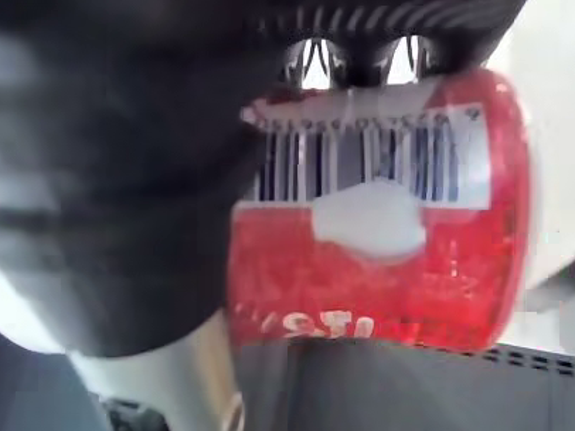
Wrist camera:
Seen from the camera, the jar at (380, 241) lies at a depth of 84 millimetres.
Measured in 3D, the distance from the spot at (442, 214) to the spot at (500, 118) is 20 millimetres.
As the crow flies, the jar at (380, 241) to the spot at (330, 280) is 12 millimetres.
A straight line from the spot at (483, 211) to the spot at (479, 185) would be 5 millimetres long.
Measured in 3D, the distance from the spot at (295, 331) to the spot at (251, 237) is 22 millimetres.
